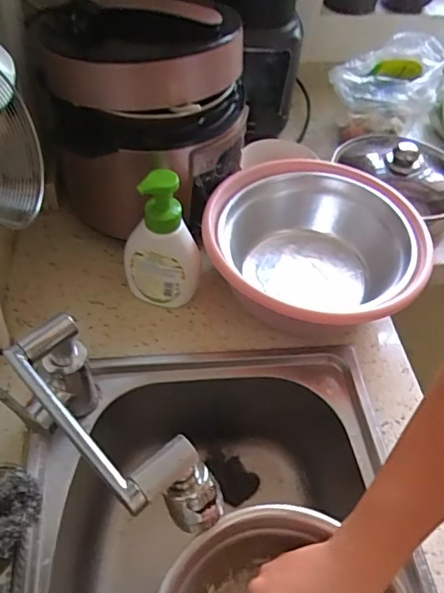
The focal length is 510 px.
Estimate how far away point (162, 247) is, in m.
0.621
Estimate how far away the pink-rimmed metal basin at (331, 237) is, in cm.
69.7
